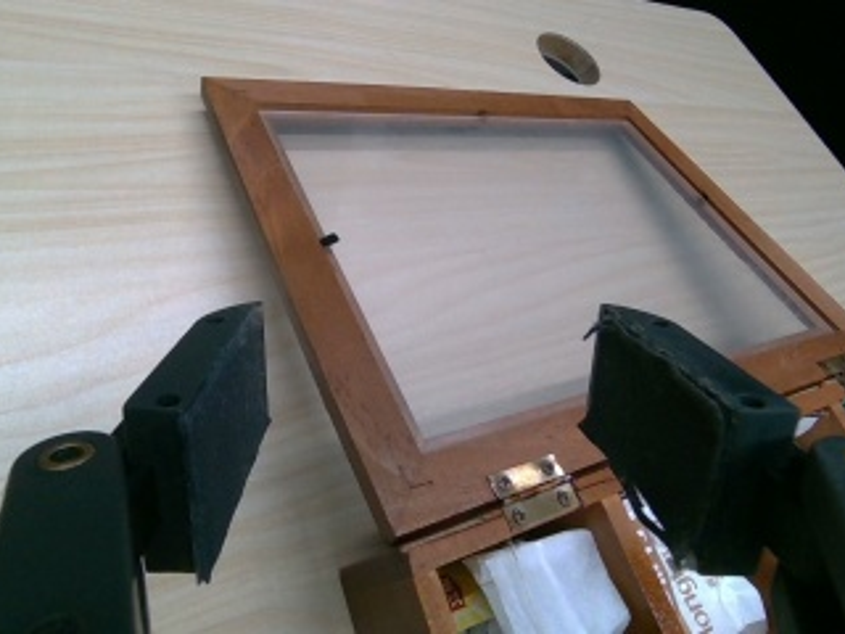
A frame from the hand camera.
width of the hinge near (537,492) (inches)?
0.6 inches

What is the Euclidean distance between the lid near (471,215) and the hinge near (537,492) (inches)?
6.0 inches

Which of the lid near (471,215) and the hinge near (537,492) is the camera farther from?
the lid

